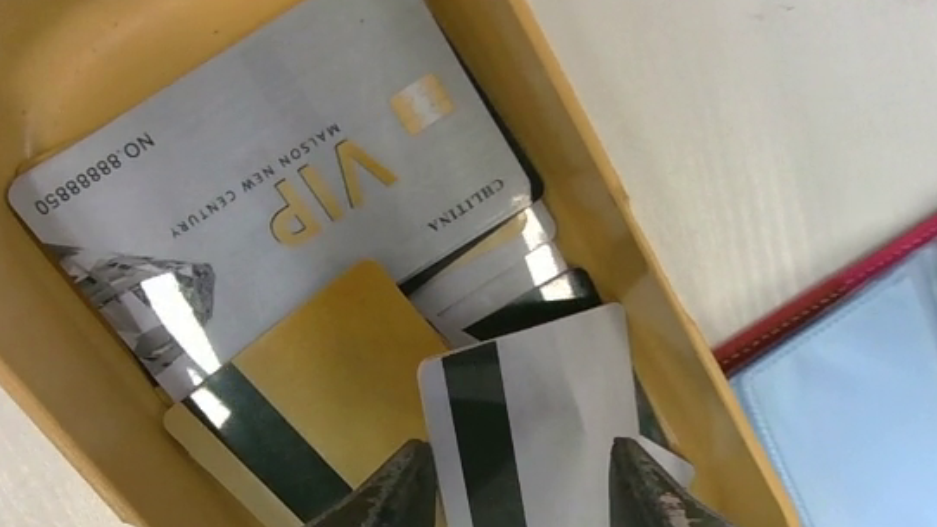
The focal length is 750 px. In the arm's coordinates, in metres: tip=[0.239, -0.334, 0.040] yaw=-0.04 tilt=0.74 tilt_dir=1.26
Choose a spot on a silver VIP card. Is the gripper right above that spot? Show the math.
Silver VIP card: at (317, 158)
Going straight down, the gripper lands at: (518, 454)
Error right in the picture: about -0.037 m
Error up in the picture: about 0.060 m
Picture right, in the arm's axes = (cos(yaw), sin(yaw)) = (cos(-0.04), sin(-0.04)) = (0.999, -0.040)
Picture up, in the arm's axes = (-sin(yaw), cos(yaw)) = (0.040, 0.999)
Move = error right * picture right + error up * picture up = -0.037 * (0.999, -0.040) + 0.060 * (0.040, 0.999) = (-0.035, 0.061) m
Goal = tip + move = (0.239, -0.334) + (-0.035, 0.061) = (0.204, -0.273) m
Distance to move = sqrt((-0.035)^2 + 0.061^2) = 0.070 m
Lined up (within 0.02 m)? 0.070 >= 0.02, so no
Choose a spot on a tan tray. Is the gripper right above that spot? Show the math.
Tan tray: at (26, 40)
Going straight down, the gripper lands at: (518, 454)
Error right in the picture: about -0.085 m
Error up in the picture: about 0.079 m
Picture right, in the arm's axes = (cos(yaw), sin(yaw)) = (cos(-0.04), sin(-0.04)) = (0.999, -0.040)
Picture up, in the arm's axes = (-sin(yaw), cos(yaw)) = (0.040, 0.999)
Move = error right * picture right + error up * picture up = -0.085 * (0.999, -0.040) + 0.079 * (0.040, 0.999) = (-0.082, 0.082) m
Goal = tip + move = (0.239, -0.334) + (-0.082, 0.082) = (0.157, -0.252) m
Distance to move = sqrt((-0.082)^2 + 0.082^2) = 0.116 m
Lined up (within 0.02 m)? 0.116 >= 0.02, so no
